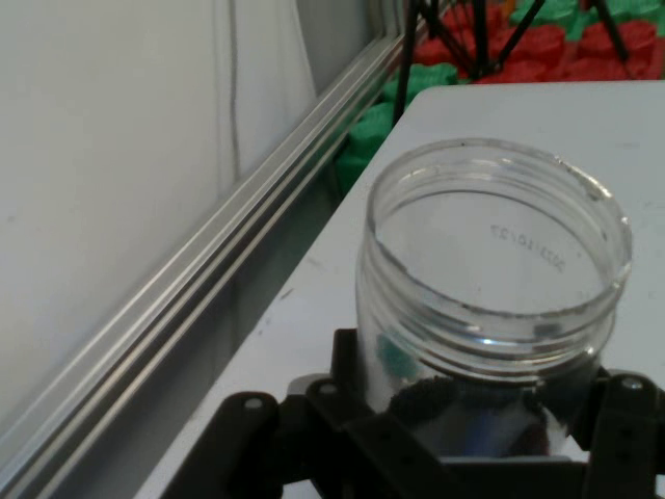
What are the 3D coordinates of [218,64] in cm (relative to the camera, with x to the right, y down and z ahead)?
(-15.3, -24.9, 85.1)

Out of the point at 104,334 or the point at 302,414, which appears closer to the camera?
the point at 302,414

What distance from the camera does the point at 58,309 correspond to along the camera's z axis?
657 mm

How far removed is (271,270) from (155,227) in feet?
0.96

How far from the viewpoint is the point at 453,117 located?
0.87 metres

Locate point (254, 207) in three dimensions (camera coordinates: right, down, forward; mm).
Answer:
(-103, -56, 822)

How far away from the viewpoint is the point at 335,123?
3.330 ft

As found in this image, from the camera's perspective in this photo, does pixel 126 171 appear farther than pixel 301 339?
Yes

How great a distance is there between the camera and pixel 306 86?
1059mm

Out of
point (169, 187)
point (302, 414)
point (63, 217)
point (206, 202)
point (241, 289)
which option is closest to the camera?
point (302, 414)

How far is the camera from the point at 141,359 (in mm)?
652

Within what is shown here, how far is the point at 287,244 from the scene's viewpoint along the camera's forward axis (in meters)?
1.07

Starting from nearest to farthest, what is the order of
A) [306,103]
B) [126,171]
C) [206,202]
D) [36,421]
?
1. [36,421]
2. [126,171]
3. [206,202]
4. [306,103]

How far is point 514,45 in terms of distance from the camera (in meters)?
1.04

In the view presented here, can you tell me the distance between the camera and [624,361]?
0.49 metres

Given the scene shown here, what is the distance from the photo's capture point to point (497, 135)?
80.7 cm

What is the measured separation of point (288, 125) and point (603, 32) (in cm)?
56.2

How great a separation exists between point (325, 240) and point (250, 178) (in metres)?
0.22

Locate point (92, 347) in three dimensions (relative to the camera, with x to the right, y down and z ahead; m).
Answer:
(-0.244, 0.100, 0.644)

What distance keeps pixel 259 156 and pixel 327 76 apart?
26.4 centimetres

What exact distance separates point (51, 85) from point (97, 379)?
293 millimetres

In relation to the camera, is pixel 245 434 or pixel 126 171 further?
pixel 126 171

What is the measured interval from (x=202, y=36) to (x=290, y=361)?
46.8 centimetres
